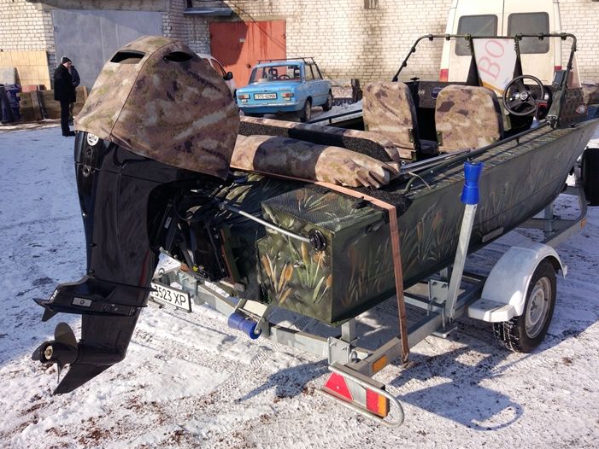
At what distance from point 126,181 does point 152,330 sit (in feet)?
6.51

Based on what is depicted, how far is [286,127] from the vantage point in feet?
13.1

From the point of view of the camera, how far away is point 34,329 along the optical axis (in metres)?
4.49

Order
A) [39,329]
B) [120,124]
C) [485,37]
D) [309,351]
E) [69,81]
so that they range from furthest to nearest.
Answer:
[69,81] > [485,37] > [39,329] > [309,351] > [120,124]

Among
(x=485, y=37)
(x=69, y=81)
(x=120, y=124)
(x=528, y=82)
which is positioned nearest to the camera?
(x=120, y=124)

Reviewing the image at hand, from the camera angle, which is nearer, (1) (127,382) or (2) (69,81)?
(1) (127,382)

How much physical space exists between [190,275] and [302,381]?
1019 millimetres

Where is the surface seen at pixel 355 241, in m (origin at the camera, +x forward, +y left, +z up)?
(2.83, -0.27, -0.08)

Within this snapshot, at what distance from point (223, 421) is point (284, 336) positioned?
607 mm

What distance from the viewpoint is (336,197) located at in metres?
3.09

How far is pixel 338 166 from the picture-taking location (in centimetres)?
318

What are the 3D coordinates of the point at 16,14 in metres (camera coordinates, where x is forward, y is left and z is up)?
(17.65, 8.67, 6.46)

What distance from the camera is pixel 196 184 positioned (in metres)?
3.12

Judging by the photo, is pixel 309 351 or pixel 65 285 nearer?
pixel 65 285

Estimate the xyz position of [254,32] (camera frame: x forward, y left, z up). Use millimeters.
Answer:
(20924, 1645, 6971)

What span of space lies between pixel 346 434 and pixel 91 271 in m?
1.66

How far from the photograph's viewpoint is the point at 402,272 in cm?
330

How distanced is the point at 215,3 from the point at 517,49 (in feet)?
56.5

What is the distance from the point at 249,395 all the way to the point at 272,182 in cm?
135

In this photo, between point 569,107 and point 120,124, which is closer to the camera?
point 120,124

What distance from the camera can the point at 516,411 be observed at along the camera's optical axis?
3.45 m

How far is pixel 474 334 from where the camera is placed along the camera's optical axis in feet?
14.4

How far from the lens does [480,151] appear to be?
3.96 m
